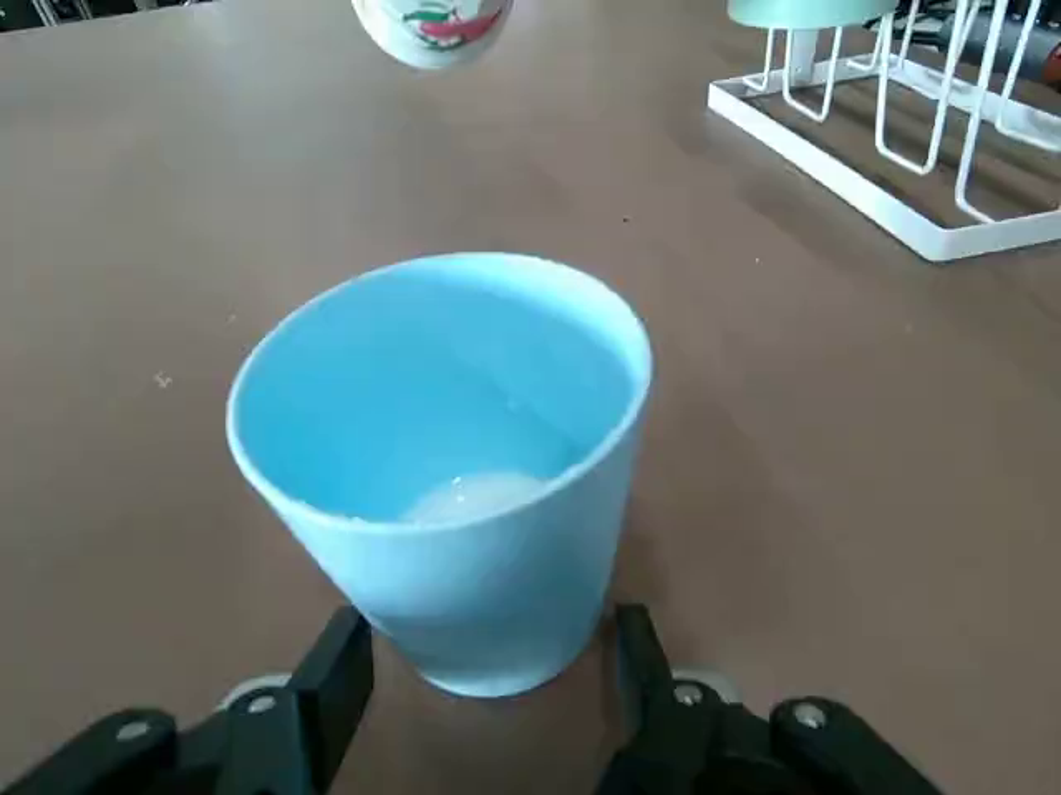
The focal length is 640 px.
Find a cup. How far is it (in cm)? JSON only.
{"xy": [481, 448], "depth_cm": 16.8}
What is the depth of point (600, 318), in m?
0.125
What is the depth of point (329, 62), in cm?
61.8
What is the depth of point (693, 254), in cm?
29.8
